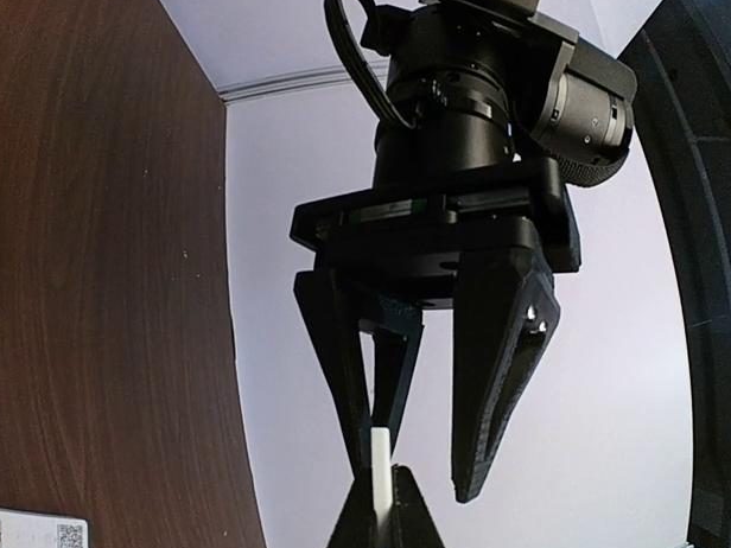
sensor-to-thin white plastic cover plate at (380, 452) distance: 8.4 cm
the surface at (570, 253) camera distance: 12.1 cm
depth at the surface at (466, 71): 14.5 cm
